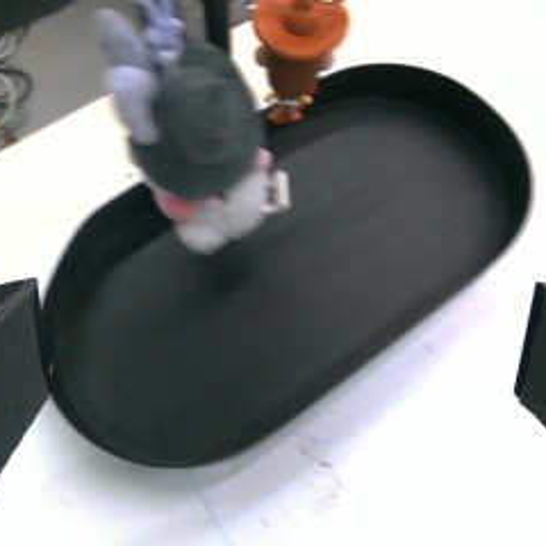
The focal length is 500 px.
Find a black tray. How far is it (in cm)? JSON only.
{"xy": [205, 342], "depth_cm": 27.6}
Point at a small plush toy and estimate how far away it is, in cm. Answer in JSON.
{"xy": [301, 28], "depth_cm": 20.6}
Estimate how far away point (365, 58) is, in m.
0.351
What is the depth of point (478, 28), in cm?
35.7
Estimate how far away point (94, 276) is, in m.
0.291
